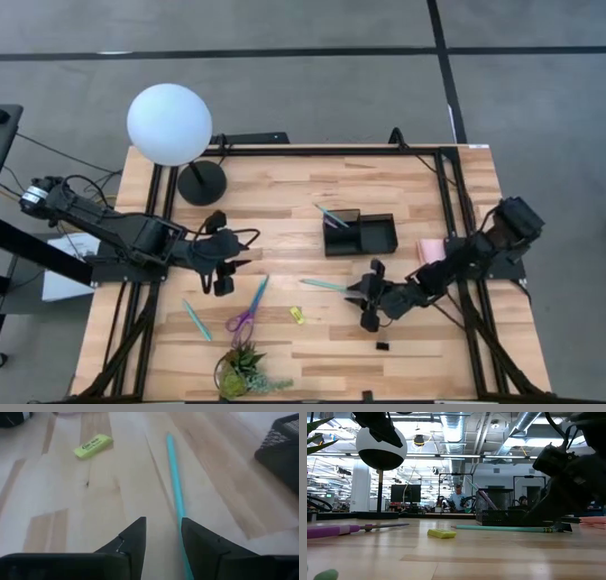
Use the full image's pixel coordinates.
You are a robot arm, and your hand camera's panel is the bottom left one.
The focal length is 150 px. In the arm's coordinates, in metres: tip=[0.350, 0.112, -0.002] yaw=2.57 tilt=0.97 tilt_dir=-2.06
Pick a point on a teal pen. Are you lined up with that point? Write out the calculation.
Teal pen: at (174, 478)
Where the gripper would land, going straight down: (165, 531)
Offset right in the picture ≈ 0.011 m
Offset up in the picture ≈ 0.056 m
Picture right, in the arm's axes = (cos(yaw), sin(yaw)) = (cos(2.57), sin(2.57)) = (-0.841, 0.541)
Picture up, in the arm's axes = (-sin(yaw), cos(yaw)) = (-0.541, -0.841)
Move = offset right · picture right + offset up · picture up = 0.011 · (-0.841, 0.541) + 0.056 · (-0.541, -0.841) = (-0.040, -0.041) m
New position = tip + move = (0.350, 0.112) + (-0.040, -0.041) = (0.310, 0.071) m
Distance to move = √((-0.040)² + (-0.041)²) = 0.057 m
Lined up (within 0.02 m)? 0.057 ≥ 0.02, so no
